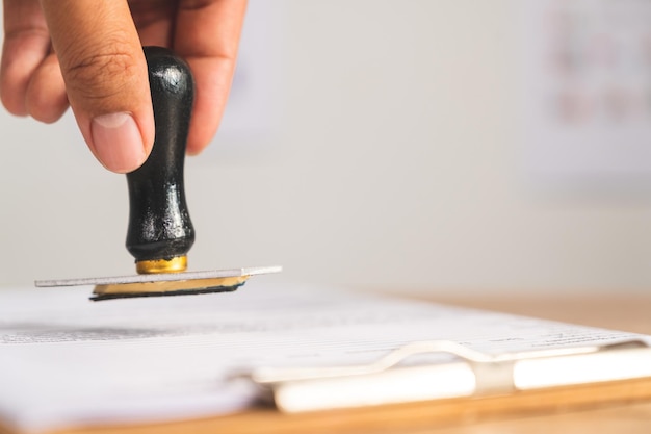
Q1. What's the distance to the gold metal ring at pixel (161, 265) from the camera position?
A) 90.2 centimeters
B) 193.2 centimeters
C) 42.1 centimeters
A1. C)

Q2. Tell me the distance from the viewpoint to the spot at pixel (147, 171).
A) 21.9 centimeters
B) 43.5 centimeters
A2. B)

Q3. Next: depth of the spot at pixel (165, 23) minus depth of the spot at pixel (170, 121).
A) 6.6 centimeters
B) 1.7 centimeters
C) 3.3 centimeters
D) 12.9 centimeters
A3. D)

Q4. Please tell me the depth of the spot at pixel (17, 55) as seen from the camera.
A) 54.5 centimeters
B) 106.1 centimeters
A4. A)

